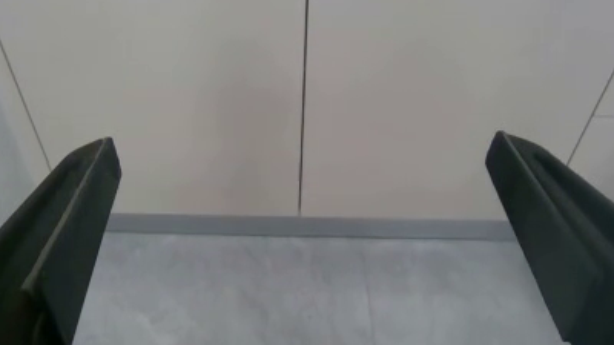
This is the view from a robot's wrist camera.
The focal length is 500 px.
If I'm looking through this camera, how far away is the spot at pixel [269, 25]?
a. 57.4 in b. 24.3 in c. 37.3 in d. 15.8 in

b

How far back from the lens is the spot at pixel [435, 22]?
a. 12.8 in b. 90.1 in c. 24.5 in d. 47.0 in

c

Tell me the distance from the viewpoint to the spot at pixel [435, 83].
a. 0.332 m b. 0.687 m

b

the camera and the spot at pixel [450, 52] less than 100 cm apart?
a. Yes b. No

a

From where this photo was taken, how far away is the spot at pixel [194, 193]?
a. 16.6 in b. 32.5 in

b

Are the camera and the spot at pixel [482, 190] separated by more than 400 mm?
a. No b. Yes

b

